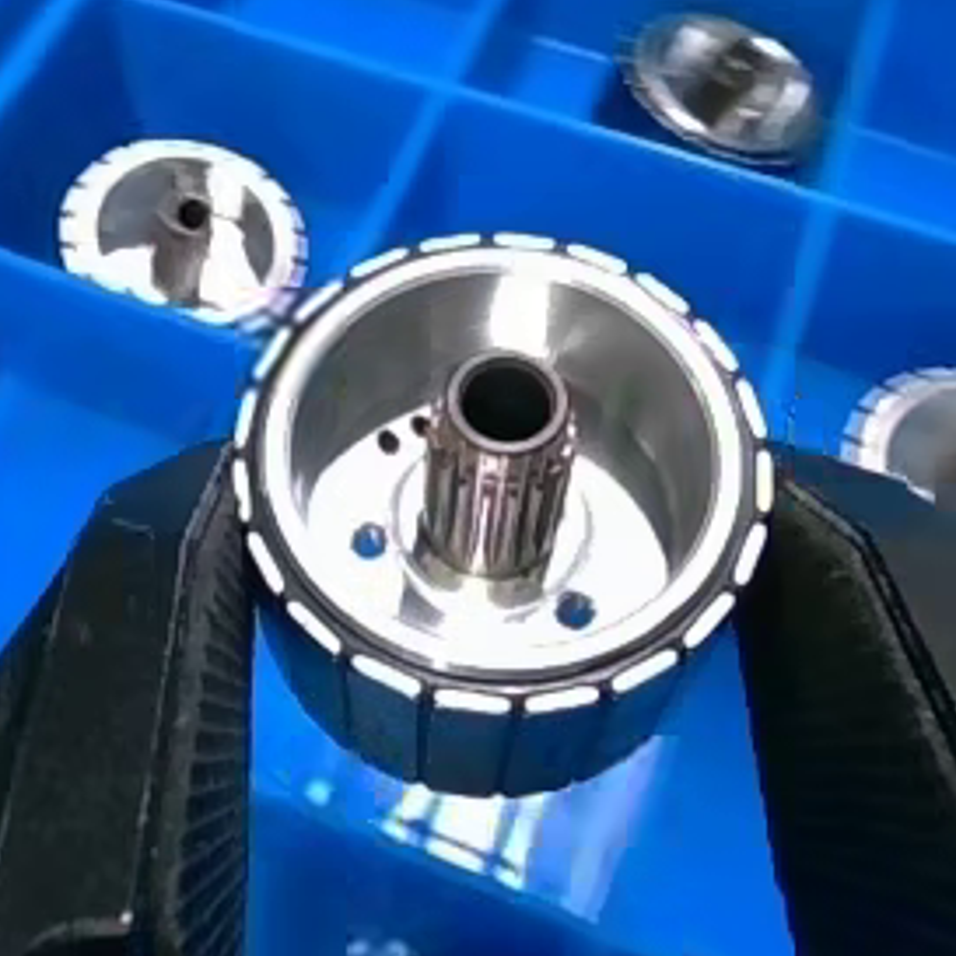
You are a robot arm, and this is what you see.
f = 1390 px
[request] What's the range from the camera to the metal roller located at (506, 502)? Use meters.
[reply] Approx. 0.086m
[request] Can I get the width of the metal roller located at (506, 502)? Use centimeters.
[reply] Approx. 3.3cm
